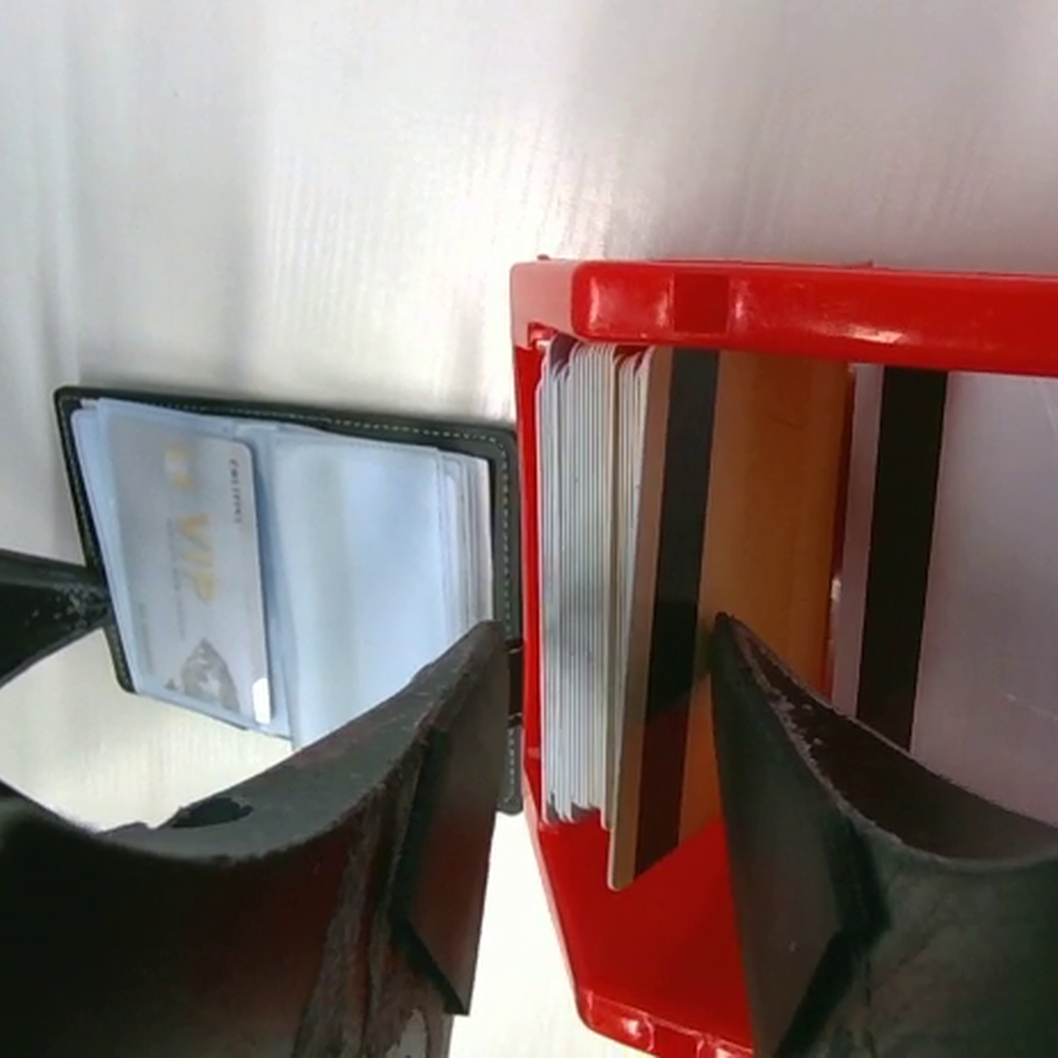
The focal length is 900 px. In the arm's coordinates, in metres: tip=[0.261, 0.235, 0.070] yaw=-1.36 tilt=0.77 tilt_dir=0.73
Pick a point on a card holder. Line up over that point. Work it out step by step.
Card holder: at (487, 442)
Going straight down, the gripper lands at: (610, 638)
Offset right in the picture ≈ -0.059 m
Offset up in the picture ≈ 0.022 m
Picture right, in the arm's axes = (cos(yaw), sin(yaw)) = (cos(-1.36), sin(-1.36)) = (0.209, -0.978)
Picture up, in the arm's axes = (-sin(yaw), cos(yaw)) = (0.978, 0.209)
Move = offset right × picture right + offset up × picture up = -0.059 × (0.209, -0.978) + 0.022 × (0.978, 0.209) = (0.009, 0.062) m
New position = tip + move = (0.261, 0.235) + (0.009, 0.062) = (0.270, 0.297) m
Length of the move = √(0.009² + 0.062²) = 0.063 m
Lined up before moving (within 0.02 m)? 0.063 ≥ 0.02, so no
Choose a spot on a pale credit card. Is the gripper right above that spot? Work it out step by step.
Pale credit card: at (193, 629)
Going straight down, the gripper lands at: (610, 638)
Offset right in the picture ≈ -0.161 m
Offset up in the picture ≈ -0.041 m
Picture right, in the arm's axes = (cos(yaw), sin(yaw)) = (cos(-1.36), sin(-1.36)) = (0.209, -0.978)
Picture up, in the arm's axes = (-sin(yaw), cos(yaw)) = (0.978, 0.209)
Move = offset right × picture right + offset up × picture up = -0.161 × (0.209, -0.978) + (-0.041) × (0.978, 0.209) = (-0.074, 0.149) m
New position = tip + move = (0.261, 0.235) + (-0.074, 0.149) = (0.187, 0.384) m
Length of the move = √((-0.074)² + 0.149²) = 0.166 m
Lined up (within 0.02 m)? 0.166 ≥ 0.02, so no
